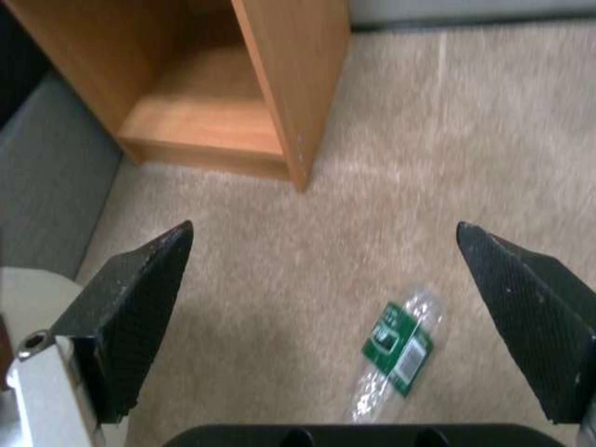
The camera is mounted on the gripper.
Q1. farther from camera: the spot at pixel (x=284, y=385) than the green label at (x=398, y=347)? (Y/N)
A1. Y

